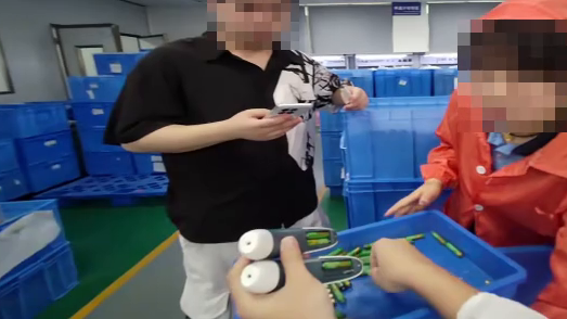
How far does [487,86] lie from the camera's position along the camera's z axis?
0.510 metres

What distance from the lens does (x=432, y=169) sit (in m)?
0.740

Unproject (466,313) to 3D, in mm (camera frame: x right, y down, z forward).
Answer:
(182, 205, 340)

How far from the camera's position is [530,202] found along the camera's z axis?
49.6cm

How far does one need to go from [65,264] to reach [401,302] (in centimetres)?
207.2

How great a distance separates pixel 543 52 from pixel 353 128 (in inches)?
25.90

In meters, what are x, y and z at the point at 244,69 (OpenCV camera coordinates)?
(-0.102, -0.316, 0.927)

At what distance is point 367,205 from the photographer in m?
1.087

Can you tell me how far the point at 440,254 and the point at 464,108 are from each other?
36.7 cm

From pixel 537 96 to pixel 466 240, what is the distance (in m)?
0.351

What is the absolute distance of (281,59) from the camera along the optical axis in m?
0.968

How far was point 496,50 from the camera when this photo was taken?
1.223ft

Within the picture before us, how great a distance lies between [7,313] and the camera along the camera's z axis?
2.091 meters

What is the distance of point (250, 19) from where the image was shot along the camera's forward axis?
0.841 m

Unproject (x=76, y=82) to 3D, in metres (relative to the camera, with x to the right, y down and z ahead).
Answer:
(-1.551, -0.848, 3.202)

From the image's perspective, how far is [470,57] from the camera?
40.5cm

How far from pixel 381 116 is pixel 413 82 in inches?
60.49
